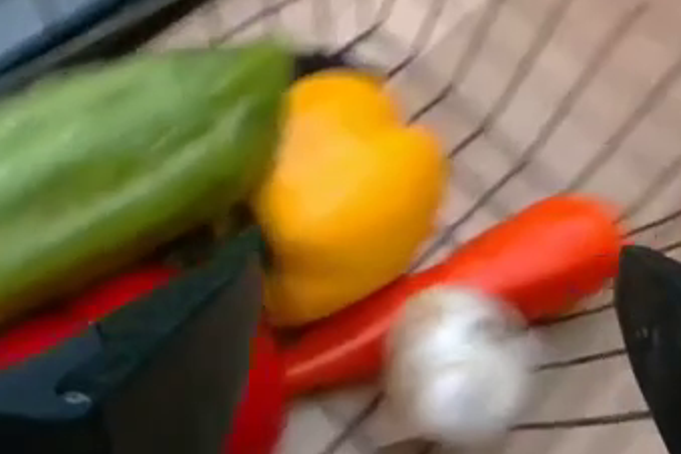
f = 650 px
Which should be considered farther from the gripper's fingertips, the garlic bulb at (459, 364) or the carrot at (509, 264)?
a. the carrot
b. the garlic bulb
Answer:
a
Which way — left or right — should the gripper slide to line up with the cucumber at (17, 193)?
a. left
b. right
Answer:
a
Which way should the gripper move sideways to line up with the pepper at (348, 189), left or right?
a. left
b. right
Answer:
a
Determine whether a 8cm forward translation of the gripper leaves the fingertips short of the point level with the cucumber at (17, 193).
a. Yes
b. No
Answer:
b
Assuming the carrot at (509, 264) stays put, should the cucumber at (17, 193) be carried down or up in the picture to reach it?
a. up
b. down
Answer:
b
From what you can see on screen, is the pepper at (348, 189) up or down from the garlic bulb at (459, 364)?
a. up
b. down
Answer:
a
